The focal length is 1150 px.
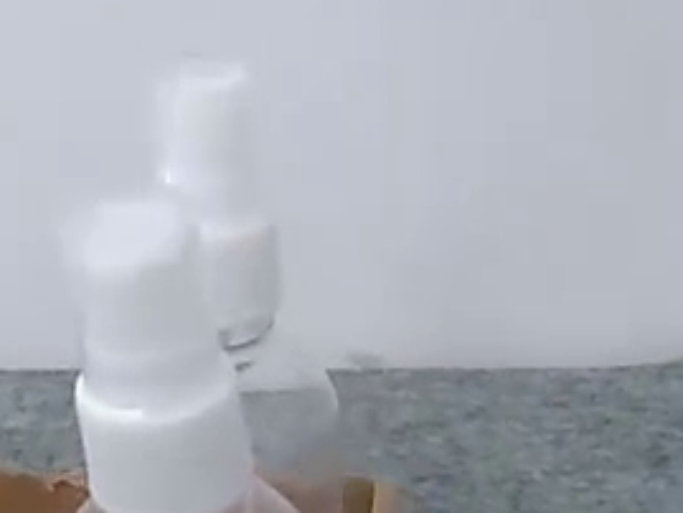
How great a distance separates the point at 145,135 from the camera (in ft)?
1.169

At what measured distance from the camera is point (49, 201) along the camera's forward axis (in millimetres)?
368

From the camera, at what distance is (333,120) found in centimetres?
35.2

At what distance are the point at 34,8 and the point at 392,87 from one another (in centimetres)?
10.8

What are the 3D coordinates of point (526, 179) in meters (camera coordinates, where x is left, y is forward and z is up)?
(-0.055, 0.362, 0.023)

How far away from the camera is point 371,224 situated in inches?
14.58

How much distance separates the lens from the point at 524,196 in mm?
365

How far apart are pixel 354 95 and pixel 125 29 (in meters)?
0.070

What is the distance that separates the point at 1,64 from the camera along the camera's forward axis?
343 millimetres

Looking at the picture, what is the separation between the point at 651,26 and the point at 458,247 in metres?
0.084

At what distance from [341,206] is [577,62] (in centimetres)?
8.0

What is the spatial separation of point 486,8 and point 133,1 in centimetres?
9.9

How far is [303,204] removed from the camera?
36.7 cm

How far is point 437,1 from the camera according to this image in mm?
334

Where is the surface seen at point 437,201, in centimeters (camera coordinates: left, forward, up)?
(-2.9, 36.6, 1.7)

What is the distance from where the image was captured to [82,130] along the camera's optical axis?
1.165 ft

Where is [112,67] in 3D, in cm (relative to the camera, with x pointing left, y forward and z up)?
(6.9, 34.4, 5.7)
